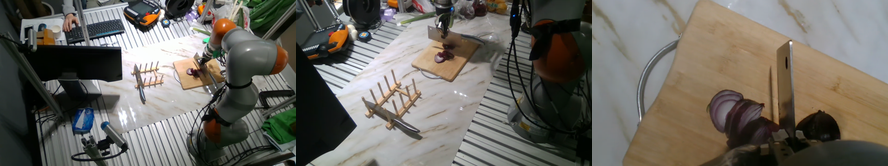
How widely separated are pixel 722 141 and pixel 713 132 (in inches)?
0.64

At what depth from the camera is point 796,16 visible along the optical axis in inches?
12.54

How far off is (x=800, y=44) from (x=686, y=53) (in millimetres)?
144

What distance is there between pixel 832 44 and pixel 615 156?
323 millimetres

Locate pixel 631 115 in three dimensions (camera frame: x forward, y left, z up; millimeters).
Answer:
(309, 141, -42)

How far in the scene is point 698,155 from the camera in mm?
295

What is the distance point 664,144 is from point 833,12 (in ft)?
0.93

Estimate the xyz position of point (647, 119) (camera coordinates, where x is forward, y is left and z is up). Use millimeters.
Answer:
(294, 114, -45)

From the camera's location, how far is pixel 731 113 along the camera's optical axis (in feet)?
0.87

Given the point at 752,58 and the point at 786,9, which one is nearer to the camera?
the point at 752,58

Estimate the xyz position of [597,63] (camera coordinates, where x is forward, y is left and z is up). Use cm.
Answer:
(31.0, 18.4, 2.6)

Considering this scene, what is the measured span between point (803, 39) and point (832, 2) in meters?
0.07

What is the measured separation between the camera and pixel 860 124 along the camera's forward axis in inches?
11.79

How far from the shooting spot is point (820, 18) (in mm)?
319

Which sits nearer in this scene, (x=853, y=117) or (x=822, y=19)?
(x=853, y=117)

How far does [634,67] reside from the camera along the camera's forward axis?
12.25 inches

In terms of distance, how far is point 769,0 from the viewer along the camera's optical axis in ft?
1.04

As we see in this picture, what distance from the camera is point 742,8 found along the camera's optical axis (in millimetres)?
317

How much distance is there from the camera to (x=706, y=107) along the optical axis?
0.969 feet

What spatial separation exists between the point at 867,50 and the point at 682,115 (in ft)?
0.86

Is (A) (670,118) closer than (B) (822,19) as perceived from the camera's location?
Yes
